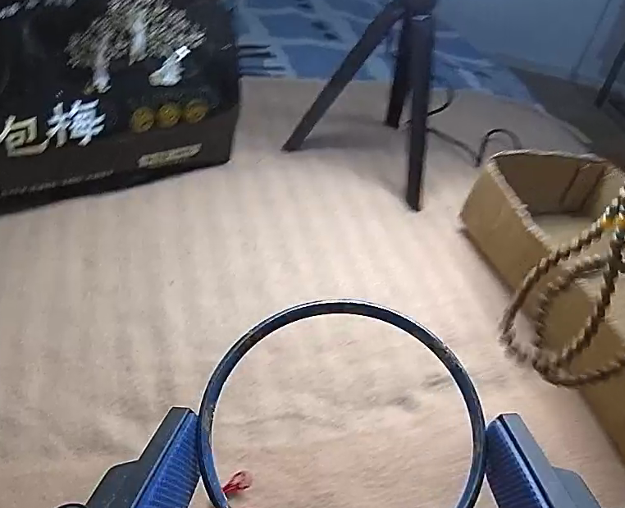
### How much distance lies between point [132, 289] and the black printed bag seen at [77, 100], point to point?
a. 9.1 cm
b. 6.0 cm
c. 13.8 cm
c

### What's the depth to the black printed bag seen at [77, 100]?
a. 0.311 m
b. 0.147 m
a

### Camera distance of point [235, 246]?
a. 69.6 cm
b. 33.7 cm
b

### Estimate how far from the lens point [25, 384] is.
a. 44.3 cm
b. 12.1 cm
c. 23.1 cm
c

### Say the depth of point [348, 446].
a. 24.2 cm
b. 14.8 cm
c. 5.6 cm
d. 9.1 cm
a

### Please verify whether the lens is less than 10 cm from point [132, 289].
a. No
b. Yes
a

